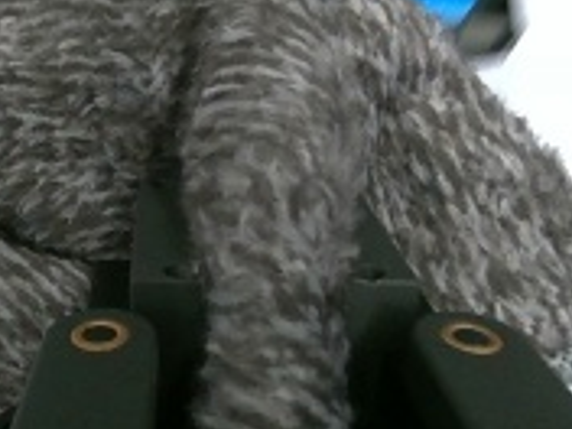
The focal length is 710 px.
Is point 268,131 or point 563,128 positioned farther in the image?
point 563,128

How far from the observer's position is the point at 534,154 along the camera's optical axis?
0.11 metres

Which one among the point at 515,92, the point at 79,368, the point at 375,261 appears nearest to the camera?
the point at 79,368

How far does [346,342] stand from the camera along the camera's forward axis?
0.08m

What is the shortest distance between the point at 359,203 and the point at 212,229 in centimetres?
2.1

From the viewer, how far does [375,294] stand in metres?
0.08

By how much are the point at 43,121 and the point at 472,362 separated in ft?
0.20

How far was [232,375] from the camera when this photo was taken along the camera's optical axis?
7.5 centimetres

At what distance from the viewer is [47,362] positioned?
6.6cm

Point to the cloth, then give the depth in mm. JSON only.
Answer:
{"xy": [141, 92], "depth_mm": 94}

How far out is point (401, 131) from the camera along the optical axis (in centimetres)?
10.0

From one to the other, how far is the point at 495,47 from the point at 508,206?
4.2 centimetres

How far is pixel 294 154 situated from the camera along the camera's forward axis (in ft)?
0.27

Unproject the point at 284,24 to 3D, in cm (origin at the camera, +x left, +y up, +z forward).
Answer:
(0.0, 2.4, 8.7)

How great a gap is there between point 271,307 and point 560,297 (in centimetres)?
4.7

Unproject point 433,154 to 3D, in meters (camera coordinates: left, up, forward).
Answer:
(-0.020, 0.008, 0.101)

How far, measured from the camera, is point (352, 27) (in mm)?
95
